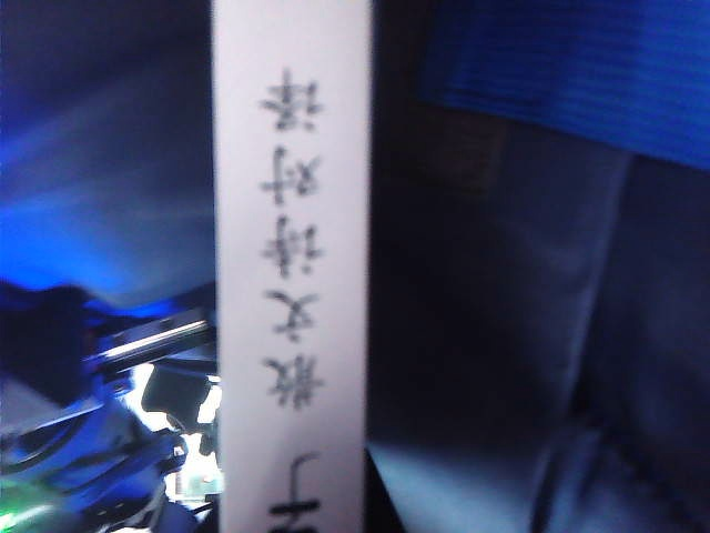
**Question:** How far back from the lens is the point at x=244, y=46? (Unit: inches) Number only.
**Answer:** 2.4

**Question:** Find the distance between the point at x=301, y=502 and the camera. (Unit: inches) Number only.
**Answer:** 2.8

**Question:** Compute the depth of the point at x=338, y=107 in camera coordinates. (Unit: inches) Number only.
**Answer:** 2.5

**Question:** What's the depth to the point at x=310, y=352? (Unit: inches) Number only.
**Answer:** 2.7

